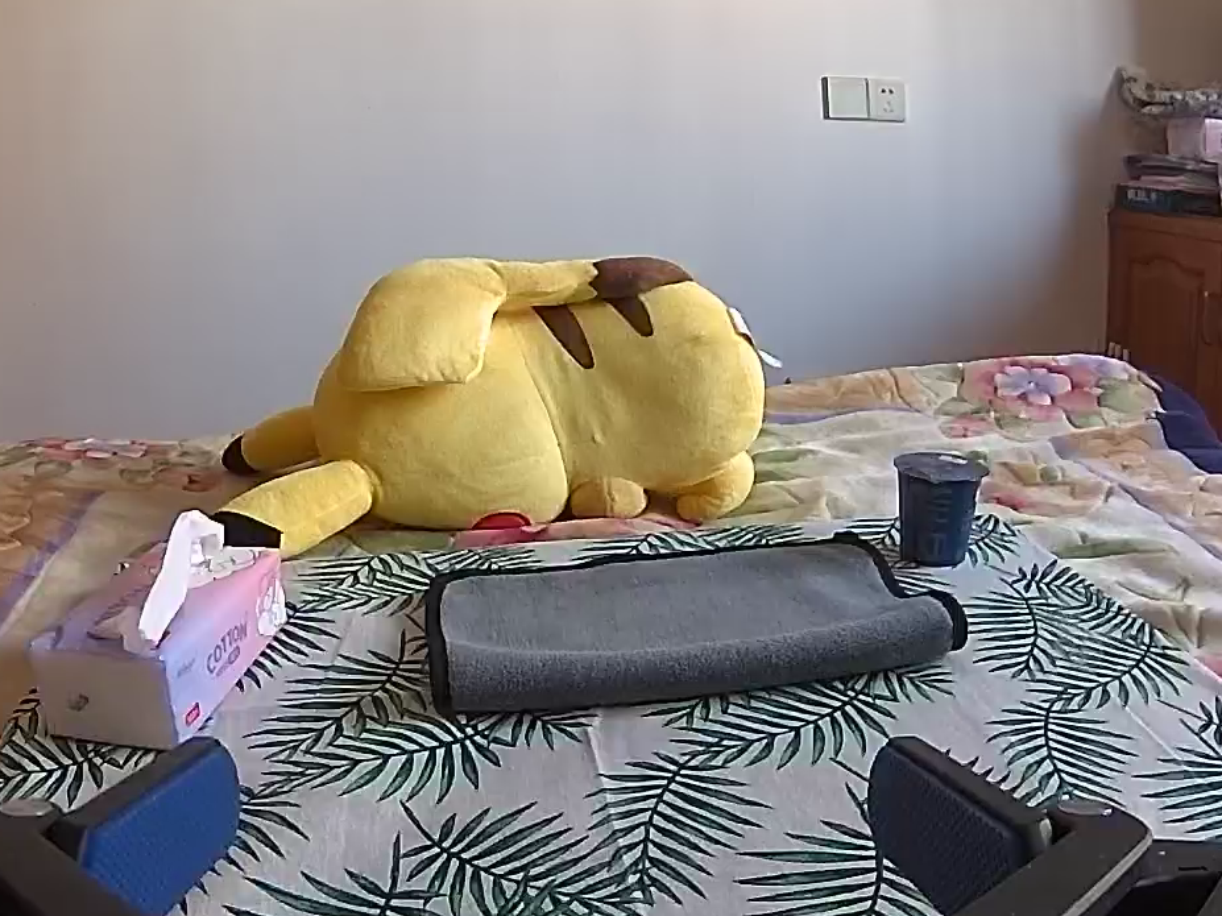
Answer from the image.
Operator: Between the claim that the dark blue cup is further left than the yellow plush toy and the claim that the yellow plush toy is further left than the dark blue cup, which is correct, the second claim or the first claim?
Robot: The second claim.
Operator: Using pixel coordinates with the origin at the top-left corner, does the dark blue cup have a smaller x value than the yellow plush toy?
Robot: No.
